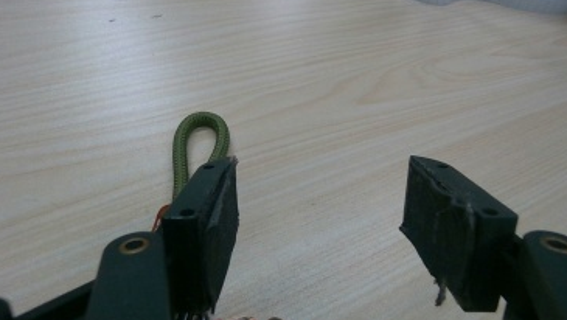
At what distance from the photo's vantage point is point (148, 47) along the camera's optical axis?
0.238m

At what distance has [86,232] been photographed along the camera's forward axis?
143mm

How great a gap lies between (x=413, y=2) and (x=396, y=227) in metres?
0.284

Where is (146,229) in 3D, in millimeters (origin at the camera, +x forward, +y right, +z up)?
(146, -58, -30)

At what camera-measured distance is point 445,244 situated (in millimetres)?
78

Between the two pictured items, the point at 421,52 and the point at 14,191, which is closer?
the point at 14,191

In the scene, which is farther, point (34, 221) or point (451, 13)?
point (451, 13)

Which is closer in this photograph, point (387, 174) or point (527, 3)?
point (387, 174)

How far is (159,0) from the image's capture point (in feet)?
0.942

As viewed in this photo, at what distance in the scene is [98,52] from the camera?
0.749ft

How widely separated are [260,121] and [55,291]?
123mm

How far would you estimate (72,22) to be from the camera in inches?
9.81

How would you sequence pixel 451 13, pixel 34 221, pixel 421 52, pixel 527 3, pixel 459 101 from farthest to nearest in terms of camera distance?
pixel 527 3
pixel 451 13
pixel 421 52
pixel 459 101
pixel 34 221

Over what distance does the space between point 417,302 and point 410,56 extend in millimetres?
200

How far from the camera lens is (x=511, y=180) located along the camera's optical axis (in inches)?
7.30

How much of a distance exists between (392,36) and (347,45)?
0.163 ft

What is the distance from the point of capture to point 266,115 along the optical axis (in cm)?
20.2

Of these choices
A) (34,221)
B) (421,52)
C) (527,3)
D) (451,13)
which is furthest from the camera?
(527,3)

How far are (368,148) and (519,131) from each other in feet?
0.365

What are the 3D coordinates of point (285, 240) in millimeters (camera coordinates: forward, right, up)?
(148, 1, -35)

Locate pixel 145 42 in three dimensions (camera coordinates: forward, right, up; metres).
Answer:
(0.242, -0.098, 0.084)

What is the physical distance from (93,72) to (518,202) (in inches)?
10.21

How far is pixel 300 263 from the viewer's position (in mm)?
142
